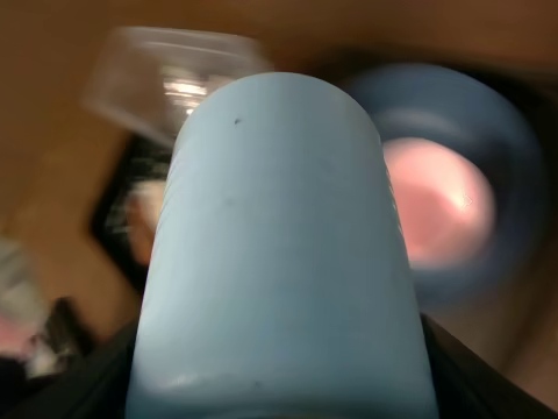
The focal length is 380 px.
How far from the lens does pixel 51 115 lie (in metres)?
0.84

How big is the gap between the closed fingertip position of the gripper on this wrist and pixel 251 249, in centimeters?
3.6

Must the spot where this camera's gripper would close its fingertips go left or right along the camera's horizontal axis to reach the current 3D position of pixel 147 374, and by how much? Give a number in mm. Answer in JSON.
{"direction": "left", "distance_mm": 21}

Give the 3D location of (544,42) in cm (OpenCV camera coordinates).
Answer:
(21.2, -13.3, 30.2)

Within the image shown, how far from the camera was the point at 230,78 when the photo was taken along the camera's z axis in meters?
0.50

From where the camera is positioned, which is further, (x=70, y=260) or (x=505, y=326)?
(x=70, y=260)

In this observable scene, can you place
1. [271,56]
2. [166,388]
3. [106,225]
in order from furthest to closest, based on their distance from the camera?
[106,225] > [271,56] > [166,388]

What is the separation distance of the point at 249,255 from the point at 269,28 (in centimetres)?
51.4

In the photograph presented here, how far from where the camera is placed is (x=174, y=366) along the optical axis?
0.204 feet

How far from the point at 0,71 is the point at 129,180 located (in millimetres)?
397

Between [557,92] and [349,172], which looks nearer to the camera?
[349,172]

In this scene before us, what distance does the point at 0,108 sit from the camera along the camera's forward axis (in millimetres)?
751

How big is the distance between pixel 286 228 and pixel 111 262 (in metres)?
0.58

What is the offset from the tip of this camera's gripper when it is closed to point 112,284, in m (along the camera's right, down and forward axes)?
(-0.250, 0.079, 0.469)

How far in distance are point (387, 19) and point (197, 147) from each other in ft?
1.26

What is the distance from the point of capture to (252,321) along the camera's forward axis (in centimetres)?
6.4

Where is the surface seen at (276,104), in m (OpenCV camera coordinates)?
(-0.001, -0.026, 0.092)

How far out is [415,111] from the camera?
330mm

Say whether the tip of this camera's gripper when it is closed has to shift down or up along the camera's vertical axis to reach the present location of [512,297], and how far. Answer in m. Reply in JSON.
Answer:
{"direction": "down", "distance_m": 0.027}

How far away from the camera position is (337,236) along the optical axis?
2.94 inches

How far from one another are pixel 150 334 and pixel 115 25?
2.955 feet

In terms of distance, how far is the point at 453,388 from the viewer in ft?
0.22

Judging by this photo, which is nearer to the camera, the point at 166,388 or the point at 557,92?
the point at 166,388

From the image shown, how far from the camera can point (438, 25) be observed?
1.185 ft

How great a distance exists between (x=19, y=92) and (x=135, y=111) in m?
0.34

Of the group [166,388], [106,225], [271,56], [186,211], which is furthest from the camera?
[106,225]

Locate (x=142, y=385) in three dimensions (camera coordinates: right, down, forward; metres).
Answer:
(-0.024, 0.031, 0.065)
